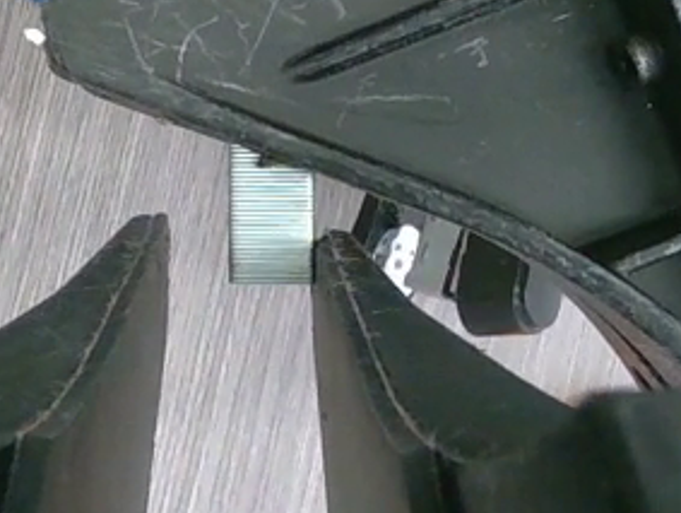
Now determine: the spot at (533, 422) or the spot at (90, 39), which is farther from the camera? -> The spot at (90, 39)
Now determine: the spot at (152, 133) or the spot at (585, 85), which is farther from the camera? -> The spot at (152, 133)
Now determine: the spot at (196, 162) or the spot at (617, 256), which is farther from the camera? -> The spot at (196, 162)
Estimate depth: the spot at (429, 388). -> 8.5 centimeters
